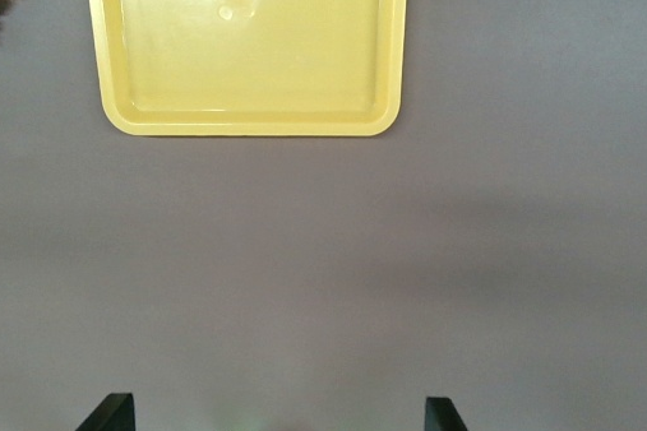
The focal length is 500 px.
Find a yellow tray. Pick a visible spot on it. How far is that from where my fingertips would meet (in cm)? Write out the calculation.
Where the fingertips would meet: pixel (284, 406), depth ~ 16.4 cm
Yellow tray: pixel (244, 22), depth ~ 54.9 cm
Ahead = object depth - fingertip depth = 54.9 - 16.4 = 38.5 cm
Right of the fingertips ~ -7.0 cm
Down from the fingertips ~ -28.8 cm
Total distance = sqrt(ahead**2 + right**2 + down**2) = sqrt(38.5**2 + (-7.0)**2 + (-28.8)**2) = 48.6 cm
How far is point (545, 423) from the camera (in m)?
0.732
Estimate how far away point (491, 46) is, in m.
0.560
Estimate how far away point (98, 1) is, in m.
0.515
